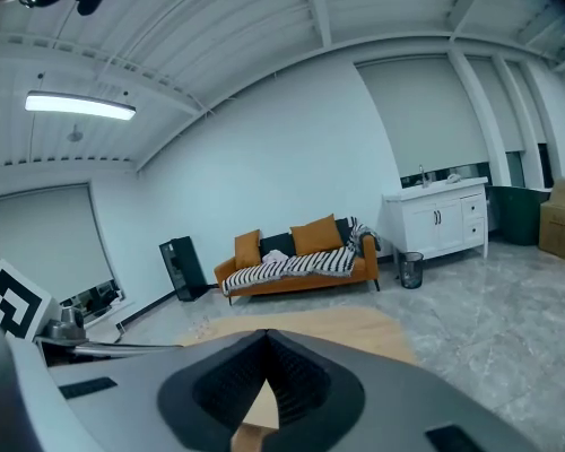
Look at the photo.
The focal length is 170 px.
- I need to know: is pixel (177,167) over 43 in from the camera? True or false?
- True.
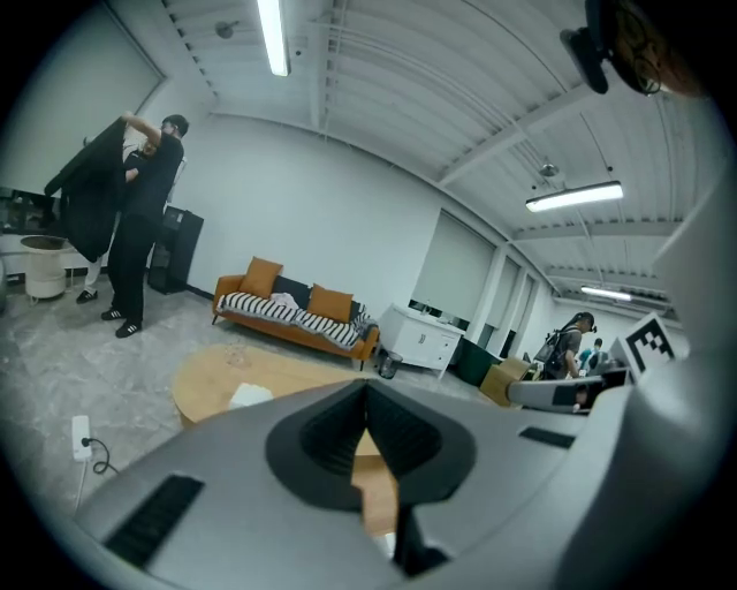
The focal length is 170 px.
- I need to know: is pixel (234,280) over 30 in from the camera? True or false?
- True.
